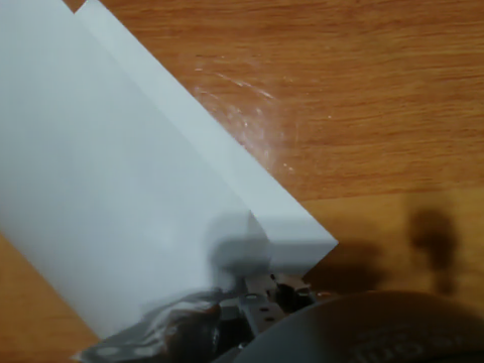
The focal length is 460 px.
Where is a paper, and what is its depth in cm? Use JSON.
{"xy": [96, 162], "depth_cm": 27.9}
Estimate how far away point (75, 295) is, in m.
0.283
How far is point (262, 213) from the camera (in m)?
0.273
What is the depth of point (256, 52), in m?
0.276
